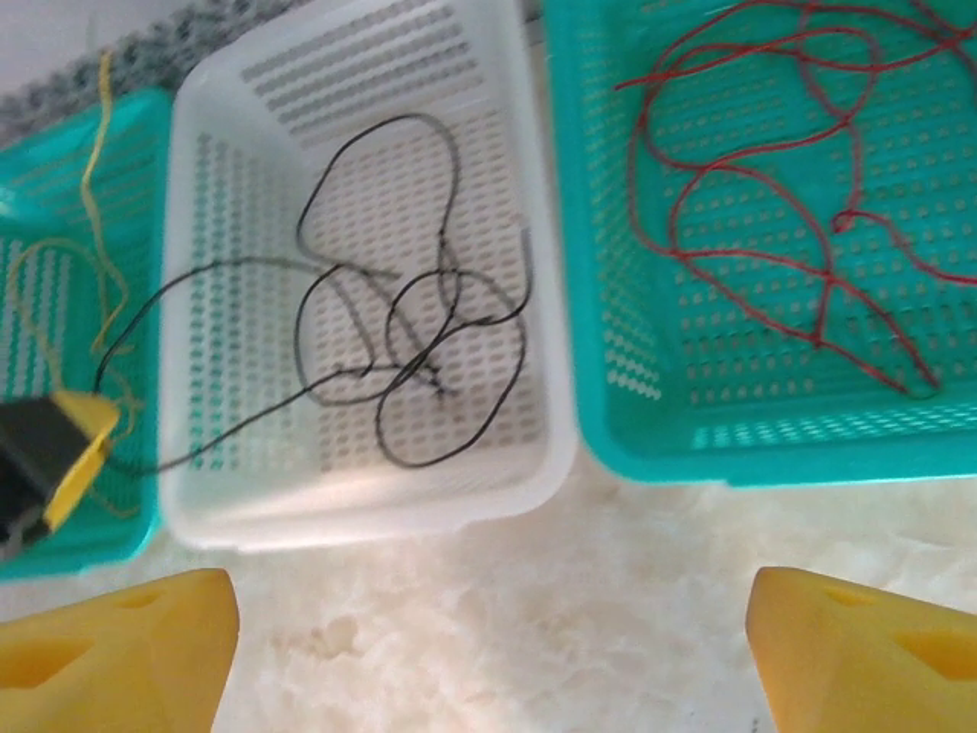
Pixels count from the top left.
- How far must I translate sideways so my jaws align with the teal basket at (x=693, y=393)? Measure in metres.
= right: 0.125
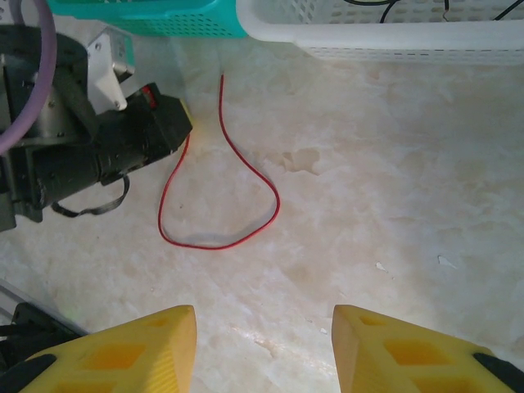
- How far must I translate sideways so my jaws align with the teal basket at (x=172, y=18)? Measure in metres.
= left: 0.088
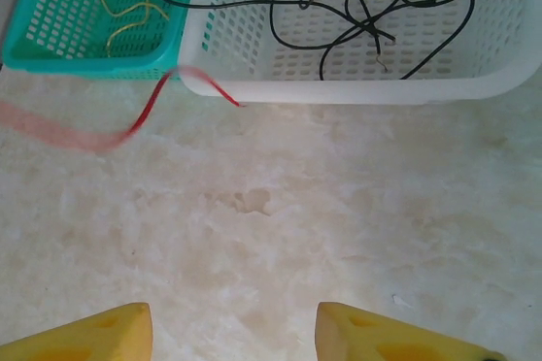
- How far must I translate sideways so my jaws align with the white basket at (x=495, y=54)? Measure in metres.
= right: 0.185
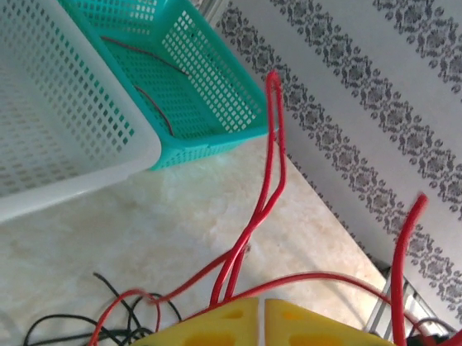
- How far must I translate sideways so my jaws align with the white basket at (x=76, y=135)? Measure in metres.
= left: 0.226
